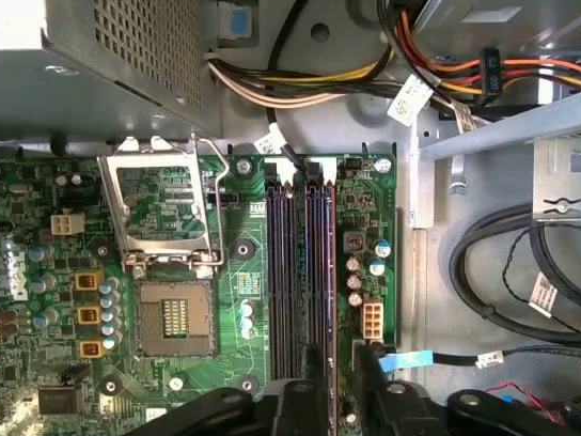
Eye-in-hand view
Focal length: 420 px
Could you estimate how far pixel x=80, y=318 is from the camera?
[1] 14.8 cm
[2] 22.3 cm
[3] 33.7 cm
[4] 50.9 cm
2
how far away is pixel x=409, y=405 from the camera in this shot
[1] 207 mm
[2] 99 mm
2
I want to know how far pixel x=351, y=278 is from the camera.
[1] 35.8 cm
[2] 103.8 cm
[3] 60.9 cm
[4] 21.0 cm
4
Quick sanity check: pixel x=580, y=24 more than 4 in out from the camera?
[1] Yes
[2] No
1
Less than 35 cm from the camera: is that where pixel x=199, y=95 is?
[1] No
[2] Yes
2
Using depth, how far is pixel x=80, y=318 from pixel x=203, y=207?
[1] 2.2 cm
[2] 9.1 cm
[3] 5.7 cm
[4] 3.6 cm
2
